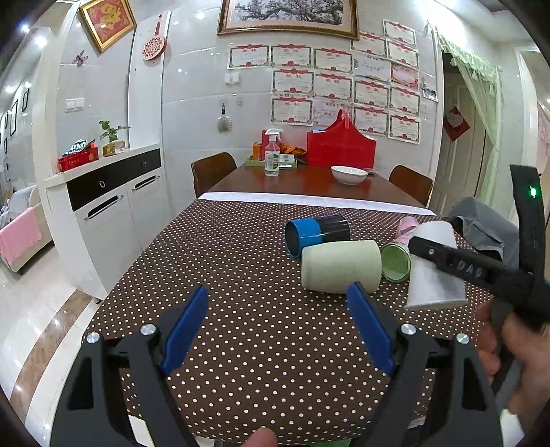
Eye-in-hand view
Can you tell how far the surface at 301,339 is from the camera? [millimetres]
228

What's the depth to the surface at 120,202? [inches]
39.0

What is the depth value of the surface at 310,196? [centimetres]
67.4

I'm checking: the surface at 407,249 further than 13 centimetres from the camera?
Yep

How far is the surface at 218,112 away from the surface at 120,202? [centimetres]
87.0

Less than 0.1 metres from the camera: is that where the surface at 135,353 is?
Yep

